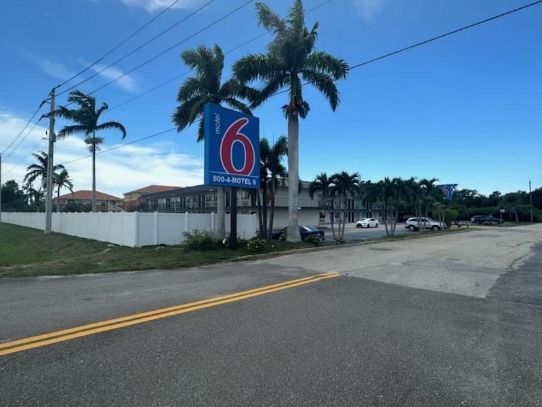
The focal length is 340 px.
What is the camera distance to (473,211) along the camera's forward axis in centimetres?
7219

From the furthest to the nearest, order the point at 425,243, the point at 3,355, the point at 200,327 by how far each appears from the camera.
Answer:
the point at 425,243 → the point at 200,327 → the point at 3,355

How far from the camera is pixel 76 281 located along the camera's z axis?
27.1ft

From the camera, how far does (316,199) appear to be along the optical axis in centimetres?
5025

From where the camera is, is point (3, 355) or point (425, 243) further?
point (425, 243)

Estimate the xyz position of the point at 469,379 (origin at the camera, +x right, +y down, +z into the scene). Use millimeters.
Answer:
(1971, 1749, 3350)

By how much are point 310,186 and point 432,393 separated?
66.5 ft

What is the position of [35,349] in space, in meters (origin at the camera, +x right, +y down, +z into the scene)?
(-2.73, 1.69, 3.91)

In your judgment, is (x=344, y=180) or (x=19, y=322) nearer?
(x=19, y=322)

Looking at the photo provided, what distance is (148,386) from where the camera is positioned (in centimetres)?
310

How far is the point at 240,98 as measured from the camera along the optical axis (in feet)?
61.0

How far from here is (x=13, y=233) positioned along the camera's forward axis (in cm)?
3441

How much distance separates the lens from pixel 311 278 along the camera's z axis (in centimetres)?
852

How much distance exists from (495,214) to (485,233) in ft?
154

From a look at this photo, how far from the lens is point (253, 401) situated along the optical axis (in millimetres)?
2887

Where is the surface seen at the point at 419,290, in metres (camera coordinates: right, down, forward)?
(3.24, 1.90, 7.33)

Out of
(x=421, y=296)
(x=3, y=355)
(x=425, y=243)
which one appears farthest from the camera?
(x=425, y=243)

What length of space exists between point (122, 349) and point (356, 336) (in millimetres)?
2921

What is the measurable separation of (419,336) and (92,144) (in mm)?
29589

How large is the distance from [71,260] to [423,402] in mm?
13105

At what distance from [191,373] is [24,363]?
5.90 ft

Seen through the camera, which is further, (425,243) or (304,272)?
(425,243)

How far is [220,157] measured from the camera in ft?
46.9
